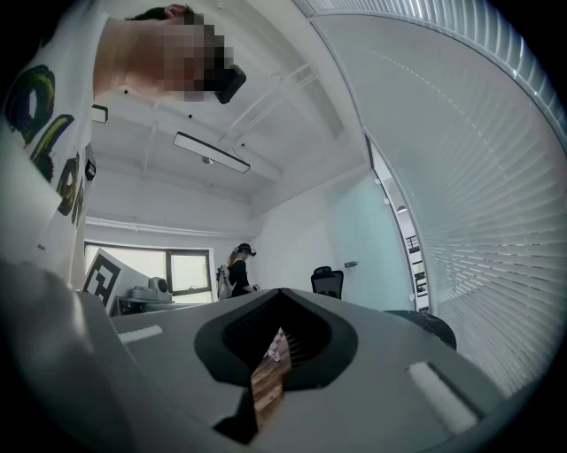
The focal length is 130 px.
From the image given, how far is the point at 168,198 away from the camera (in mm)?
2147

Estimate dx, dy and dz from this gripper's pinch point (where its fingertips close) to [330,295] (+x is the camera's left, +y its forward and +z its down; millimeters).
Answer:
(-685, 1601, 978)

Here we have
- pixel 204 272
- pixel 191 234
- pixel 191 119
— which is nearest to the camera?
pixel 191 119

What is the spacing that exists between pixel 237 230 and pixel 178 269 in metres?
1.603

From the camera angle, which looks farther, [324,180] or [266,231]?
[266,231]

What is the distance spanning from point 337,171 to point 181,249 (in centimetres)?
353.2

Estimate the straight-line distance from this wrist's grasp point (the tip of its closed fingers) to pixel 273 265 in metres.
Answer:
2.970

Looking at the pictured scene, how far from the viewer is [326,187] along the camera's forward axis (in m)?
2.421

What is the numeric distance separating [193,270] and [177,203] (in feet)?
4.827

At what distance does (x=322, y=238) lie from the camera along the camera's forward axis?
230.1 centimetres

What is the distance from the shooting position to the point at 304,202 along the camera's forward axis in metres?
2.685

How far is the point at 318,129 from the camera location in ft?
7.696

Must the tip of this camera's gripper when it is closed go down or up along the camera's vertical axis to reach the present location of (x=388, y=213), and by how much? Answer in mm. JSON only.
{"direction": "up", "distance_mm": 199}

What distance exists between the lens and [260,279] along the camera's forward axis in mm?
3109

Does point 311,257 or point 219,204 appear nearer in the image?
point 311,257

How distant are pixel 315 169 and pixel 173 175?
10.224ft

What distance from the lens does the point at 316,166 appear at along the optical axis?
2651 millimetres

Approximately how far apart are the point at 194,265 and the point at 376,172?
158.32 inches

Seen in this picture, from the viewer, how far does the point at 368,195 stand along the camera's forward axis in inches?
75.15

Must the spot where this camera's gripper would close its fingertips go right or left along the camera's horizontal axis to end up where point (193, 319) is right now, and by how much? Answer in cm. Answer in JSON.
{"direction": "left", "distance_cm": 4.1}

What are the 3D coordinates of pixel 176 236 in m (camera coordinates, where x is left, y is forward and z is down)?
(2.199, 2.325, 0.278)

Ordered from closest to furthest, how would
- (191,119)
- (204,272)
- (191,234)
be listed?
1. (191,119)
2. (191,234)
3. (204,272)

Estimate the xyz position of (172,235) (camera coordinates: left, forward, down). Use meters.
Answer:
(2.262, 2.259, 0.257)

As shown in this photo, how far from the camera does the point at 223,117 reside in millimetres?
1667

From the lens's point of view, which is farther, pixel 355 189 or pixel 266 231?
pixel 266 231

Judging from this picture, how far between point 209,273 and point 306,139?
145.67 inches

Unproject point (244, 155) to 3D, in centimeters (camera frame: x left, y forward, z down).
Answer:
(77.3, 243.6, -136.7)
